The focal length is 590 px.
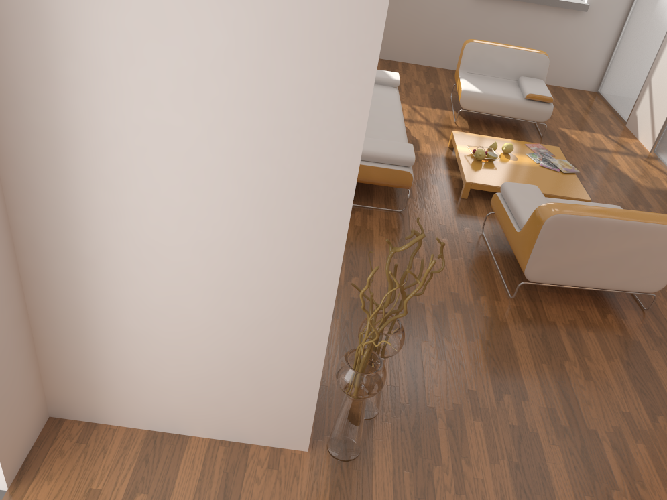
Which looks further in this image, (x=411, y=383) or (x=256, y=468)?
(x=411, y=383)

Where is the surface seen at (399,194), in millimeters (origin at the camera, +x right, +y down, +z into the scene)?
(516, -435, 4627)

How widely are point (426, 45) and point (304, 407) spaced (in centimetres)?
603

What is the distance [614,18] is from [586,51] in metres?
0.45

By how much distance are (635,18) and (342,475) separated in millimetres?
6631

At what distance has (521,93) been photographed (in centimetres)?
596

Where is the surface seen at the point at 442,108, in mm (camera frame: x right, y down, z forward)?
(1152, -1497, 6318)

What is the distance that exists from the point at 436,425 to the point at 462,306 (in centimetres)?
96

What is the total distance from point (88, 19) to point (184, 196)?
1.86ft

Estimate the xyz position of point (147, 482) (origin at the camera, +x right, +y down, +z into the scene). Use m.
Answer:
(-0.74, 0.92, 2.36)

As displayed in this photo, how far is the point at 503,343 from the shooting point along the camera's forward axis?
3.34 metres

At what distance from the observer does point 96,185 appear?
74.3 inches

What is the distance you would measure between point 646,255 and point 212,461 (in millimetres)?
2686

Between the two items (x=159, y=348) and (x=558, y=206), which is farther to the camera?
(x=558, y=206)

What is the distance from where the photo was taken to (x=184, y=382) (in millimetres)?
2375

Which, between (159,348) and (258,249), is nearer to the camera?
(258,249)

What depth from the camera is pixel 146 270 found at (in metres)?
2.07

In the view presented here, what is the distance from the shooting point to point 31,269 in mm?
2092

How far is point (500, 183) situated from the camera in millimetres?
4668

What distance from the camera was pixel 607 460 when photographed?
2764 mm

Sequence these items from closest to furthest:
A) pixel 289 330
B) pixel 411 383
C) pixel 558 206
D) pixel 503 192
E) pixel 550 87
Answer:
1. pixel 289 330
2. pixel 411 383
3. pixel 558 206
4. pixel 503 192
5. pixel 550 87

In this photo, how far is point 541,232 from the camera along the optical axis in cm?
337

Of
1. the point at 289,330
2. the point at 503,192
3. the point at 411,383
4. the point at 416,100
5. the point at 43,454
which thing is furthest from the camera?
the point at 416,100
